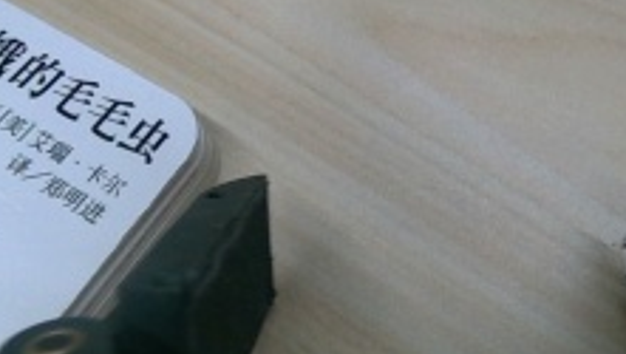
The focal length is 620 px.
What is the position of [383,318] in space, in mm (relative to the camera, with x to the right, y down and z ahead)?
(12, 24, 104)

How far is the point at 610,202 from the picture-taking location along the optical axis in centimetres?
10.7

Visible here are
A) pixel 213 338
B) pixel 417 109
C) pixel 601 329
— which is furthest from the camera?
pixel 417 109

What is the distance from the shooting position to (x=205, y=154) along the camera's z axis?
0.405 feet

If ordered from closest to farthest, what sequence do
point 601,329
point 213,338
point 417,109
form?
point 213,338 → point 601,329 → point 417,109

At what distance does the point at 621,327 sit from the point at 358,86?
0.220ft

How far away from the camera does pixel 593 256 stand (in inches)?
4.05

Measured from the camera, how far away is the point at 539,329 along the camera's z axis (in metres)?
0.10

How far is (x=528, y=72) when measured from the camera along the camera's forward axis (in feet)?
0.40

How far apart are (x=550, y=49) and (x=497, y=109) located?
0.063 feet

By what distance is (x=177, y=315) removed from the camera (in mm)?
66

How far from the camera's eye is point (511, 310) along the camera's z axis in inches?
3.98

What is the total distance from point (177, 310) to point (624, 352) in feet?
0.24

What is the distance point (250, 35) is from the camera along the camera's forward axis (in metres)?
0.14

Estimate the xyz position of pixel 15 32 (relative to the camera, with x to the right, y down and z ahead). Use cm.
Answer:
(-6.1, -3.0, 13.7)

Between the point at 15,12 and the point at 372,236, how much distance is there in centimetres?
9.0

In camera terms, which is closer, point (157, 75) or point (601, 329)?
point (601, 329)

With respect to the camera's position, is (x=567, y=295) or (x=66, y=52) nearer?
(x=567, y=295)

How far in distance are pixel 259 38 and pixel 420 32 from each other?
35 millimetres

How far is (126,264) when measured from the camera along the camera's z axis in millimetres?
116

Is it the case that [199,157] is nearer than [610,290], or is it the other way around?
[610,290]

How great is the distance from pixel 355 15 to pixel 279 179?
4.2 cm

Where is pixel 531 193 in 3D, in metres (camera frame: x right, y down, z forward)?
(0.040, 0.003, 0.110)
